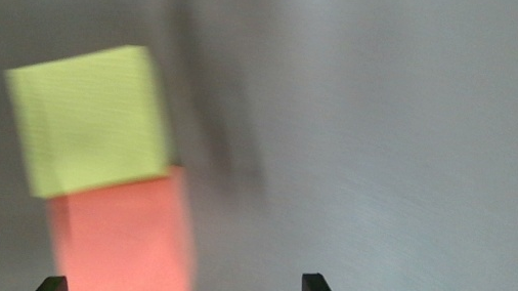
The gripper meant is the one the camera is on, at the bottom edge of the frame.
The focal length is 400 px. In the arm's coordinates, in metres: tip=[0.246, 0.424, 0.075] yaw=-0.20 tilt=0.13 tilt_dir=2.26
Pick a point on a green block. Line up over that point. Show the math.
Green block: pixel (88, 110)
Spot straight below the gripper: (206, 230)
Gap right in the picture ≈ -0.044 m
Gap up in the picture ≈ 0.071 m
Picture right, in the arm's axes = (cos(yaw), sin(yaw)) = (cos(-0.20), sin(-0.20)) = (0.980, -0.199)
Picture up, in the arm's axes = (-sin(yaw), cos(yaw)) = (0.199, 0.980)
Move = gap right × picture right + gap up × picture up = -0.044 × (0.980, -0.199) + 0.071 × (0.199, 0.980) = (-0.029, 0.078) m
Goal = tip + move = (0.246, 0.424) + (-0.029, 0.078) = (0.217, 0.502) m
Distance to move = √((-0.029)² + 0.078²) = 0.083 m
Lined up before moving (within 0.02 m)? 0.083 ≥ 0.02, so no
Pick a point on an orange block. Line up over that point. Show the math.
Orange block: pixel (122, 238)
Spot straight below the gripper: (206, 230)
Gap right in the picture ≈ -0.032 m
Gap up in the picture ≈ 0.012 m (as if seen from straight overhead; perspective puts the point's pixel below the landing spot)
Picture right, in the arm's axes = (cos(yaw), sin(yaw)) = (cos(-0.20), sin(-0.20)) = (0.980, -0.199)
Picture up, in the arm's axes = (-sin(yaw), cos(yaw)) = (0.199, 0.980)
Move = gap right × picture right + gap up × picture up = -0.032 × (0.980, -0.199) + 0.012 × (0.199, 0.980) = (-0.029, 0.018) m
Goal = tip + move = (0.246, 0.424) + (-0.029, 0.018) = (0.217, 0.442) m
Distance to move = √((-0.029)² + 0.018²) = 0.034 m
Lined up before moving (within 0.02 m)? 0.034 ≥ 0.02, so no
